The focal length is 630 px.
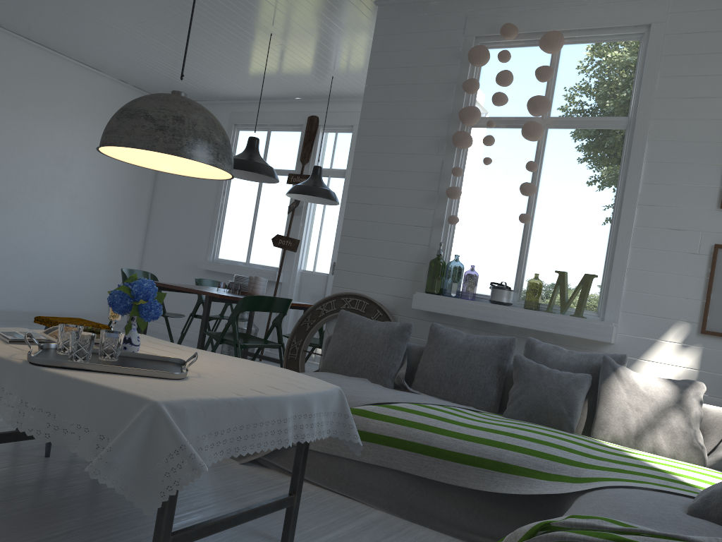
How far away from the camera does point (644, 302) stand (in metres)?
4.20

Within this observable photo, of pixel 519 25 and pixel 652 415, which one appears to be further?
pixel 519 25

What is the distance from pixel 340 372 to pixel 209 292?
1724 millimetres

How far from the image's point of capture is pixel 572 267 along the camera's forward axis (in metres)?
4.52

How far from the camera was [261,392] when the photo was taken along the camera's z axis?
248cm

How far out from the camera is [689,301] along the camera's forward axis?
4061 mm

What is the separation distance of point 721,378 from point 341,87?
5665mm

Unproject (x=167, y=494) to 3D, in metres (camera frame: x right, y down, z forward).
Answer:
(-0.64, 0.70, 2.08)

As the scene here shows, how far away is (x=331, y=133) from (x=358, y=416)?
571 centimetres

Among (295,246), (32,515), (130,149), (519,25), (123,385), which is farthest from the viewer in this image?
(295,246)

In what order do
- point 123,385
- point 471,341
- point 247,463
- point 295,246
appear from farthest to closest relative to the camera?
1. point 295,246
2. point 471,341
3. point 247,463
4. point 123,385

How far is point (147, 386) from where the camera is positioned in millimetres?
2212

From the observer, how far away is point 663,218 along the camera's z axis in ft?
13.7

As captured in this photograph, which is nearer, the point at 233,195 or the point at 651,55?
the point at 651,55

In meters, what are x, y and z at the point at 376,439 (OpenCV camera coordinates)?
(0.08, 0.87, 3.48)

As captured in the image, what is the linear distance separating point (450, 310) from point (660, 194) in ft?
5.39

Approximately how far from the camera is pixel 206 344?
26.0ft

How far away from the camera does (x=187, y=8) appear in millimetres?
6268

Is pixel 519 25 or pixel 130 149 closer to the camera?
pixel 130 149

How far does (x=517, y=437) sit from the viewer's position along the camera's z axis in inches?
131

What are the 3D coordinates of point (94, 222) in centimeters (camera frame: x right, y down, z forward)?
(-397, -89, 930)

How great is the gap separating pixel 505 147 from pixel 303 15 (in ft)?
8.27

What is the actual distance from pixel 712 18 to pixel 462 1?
1.84 meters
